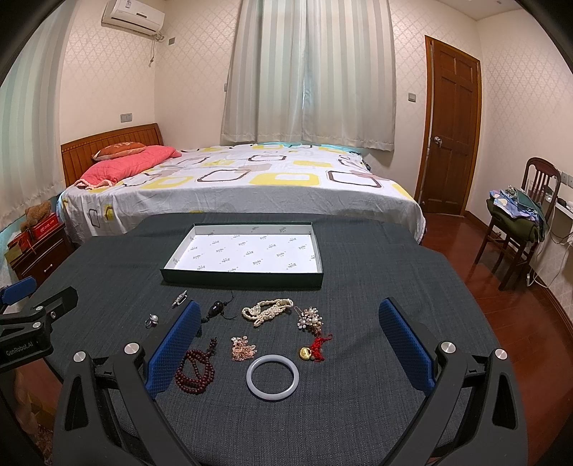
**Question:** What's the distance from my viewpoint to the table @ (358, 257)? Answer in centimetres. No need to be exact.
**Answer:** It's about 50 cm away.

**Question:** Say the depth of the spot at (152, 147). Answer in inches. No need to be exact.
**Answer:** It's roughly 58 in from the lens.

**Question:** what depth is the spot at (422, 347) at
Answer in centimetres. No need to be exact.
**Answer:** 7 cm.

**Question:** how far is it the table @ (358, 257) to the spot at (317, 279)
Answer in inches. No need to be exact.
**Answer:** Estimated: 6 in.

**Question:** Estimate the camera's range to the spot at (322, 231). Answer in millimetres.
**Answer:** 619 mm.

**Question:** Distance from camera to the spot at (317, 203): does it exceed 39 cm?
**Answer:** Yes

